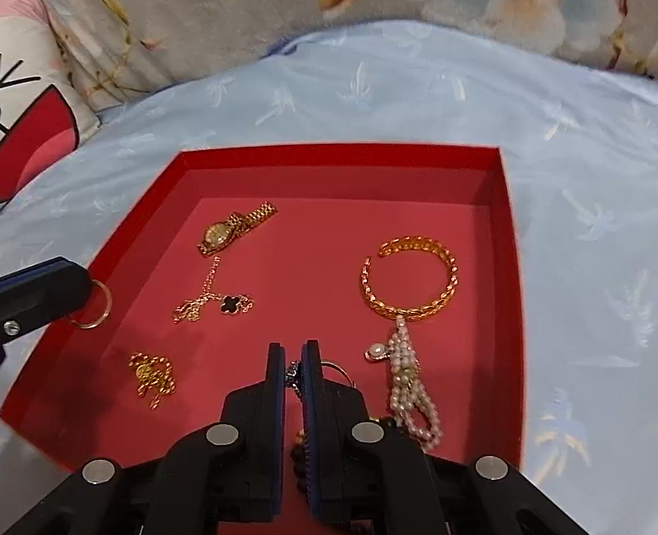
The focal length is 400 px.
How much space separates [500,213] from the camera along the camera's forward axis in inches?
8.55

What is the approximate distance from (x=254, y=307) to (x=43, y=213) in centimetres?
32.3

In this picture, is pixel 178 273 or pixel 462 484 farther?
pixel 178 273

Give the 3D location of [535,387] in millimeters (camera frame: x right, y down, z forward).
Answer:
(107, 61, 178)

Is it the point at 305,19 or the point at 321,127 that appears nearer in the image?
the point at 321,127

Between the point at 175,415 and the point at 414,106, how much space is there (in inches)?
11.38

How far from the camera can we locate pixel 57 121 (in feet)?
1.390

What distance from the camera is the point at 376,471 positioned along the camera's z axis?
0.073 meters

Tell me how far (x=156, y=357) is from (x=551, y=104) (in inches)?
14.01

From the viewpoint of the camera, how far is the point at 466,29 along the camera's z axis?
0.333 metres

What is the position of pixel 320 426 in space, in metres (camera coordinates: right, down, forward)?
(-0.001, 0.036, 0.085)

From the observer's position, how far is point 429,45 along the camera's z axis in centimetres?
33.1

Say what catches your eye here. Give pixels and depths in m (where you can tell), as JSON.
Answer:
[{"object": "thin gold hoop", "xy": [95, 305]}, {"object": "clover necklace", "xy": [233, 302]}, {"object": "gold watch", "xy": [227, 228], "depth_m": 0.278}, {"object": "thin silver hoop", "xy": [338, 369]}, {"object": "small gold chain", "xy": [153, 373]}, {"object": "gold bangle", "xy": [410, 280]}]

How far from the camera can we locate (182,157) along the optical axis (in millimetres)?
297

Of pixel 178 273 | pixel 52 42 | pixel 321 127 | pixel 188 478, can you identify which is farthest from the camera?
pixel 52 42

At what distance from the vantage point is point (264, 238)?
280 millimetres

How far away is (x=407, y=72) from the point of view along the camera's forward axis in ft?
1.066

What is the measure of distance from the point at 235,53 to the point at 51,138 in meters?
0.276
